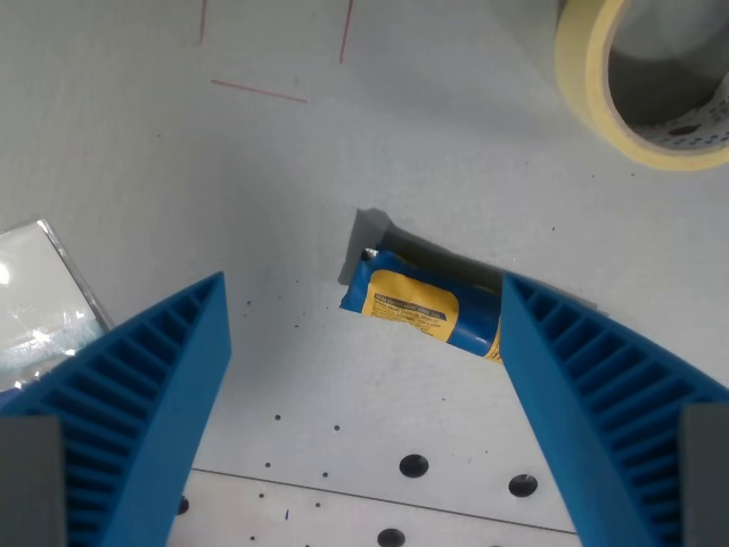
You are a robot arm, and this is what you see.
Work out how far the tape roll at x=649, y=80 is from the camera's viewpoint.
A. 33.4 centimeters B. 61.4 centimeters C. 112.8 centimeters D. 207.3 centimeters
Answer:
A. 33.4 centimeters
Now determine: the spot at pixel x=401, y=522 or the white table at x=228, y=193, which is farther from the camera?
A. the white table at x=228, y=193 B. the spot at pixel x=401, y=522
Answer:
B. the spot at pixel x=401, y=522
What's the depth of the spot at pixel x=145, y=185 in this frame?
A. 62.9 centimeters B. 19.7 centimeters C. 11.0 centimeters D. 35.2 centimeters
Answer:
D. 35.2 centimeters
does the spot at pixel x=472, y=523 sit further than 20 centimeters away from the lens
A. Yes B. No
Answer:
A. Yes
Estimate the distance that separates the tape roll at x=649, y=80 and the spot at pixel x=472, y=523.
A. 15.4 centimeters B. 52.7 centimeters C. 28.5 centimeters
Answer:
C. 28.5 centimeters
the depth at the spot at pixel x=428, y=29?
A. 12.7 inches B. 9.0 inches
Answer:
A. 12.7 inches
